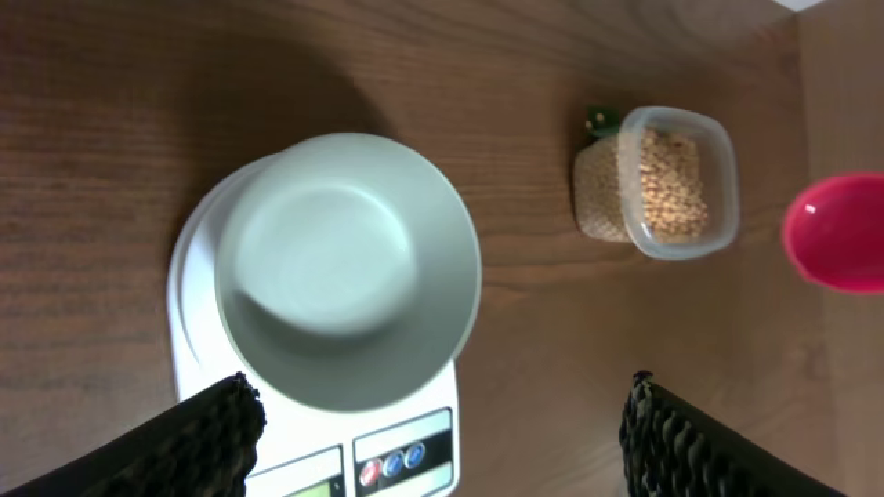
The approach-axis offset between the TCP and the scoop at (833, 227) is 0.158 meters.
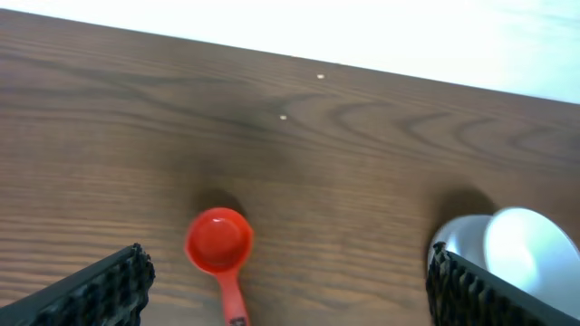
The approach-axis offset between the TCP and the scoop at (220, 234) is 0.179 meters.
